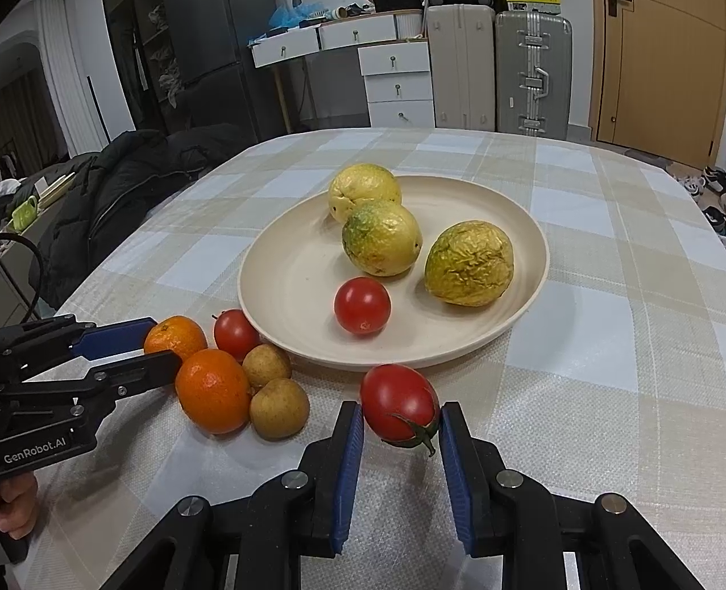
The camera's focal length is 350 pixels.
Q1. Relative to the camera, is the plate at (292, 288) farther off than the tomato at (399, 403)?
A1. Yes.

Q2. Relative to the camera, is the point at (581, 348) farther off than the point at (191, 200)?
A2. No.

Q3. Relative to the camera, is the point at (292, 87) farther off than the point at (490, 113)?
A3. Yes.

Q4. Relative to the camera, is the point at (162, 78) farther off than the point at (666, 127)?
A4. Yes.

